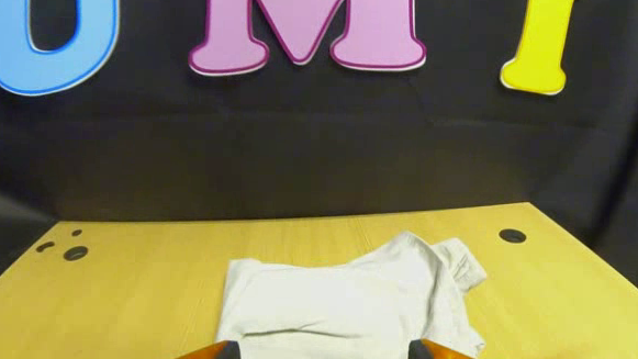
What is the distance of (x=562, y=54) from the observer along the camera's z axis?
510mm

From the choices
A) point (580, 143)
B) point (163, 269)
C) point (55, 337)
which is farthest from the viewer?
point (580, 143)

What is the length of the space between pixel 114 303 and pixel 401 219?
558 millimetres

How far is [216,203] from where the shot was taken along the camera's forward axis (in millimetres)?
656

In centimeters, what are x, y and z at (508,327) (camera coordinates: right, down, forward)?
(25.5, 22.4, 38.3)

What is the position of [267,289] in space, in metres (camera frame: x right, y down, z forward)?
(-0.073, 0.174, 0.467)

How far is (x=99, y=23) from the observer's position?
0.416 m

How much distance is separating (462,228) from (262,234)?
0.390m

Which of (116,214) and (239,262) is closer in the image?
(239,262)

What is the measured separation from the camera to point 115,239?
2.025 feet

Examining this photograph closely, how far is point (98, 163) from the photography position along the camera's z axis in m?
0.566

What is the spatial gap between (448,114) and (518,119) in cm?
15.7

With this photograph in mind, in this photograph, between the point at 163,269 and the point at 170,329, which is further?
the point at 163,269

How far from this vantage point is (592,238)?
72.4 cm

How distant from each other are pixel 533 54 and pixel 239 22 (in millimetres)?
501

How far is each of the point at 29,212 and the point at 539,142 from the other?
3.793 ft

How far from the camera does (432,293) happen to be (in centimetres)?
44.7

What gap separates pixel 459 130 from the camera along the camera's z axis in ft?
1.957

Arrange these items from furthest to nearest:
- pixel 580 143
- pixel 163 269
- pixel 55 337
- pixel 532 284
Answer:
pixel 580 143
pixel 163 269
pixel 532 284
pixel 55 337

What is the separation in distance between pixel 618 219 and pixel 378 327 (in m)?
0.707

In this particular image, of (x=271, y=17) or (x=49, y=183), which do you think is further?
(x=49, y=183)

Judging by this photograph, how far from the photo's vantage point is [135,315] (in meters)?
0.422

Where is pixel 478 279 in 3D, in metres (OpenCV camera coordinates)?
(0.239, 0.169, 0.469)
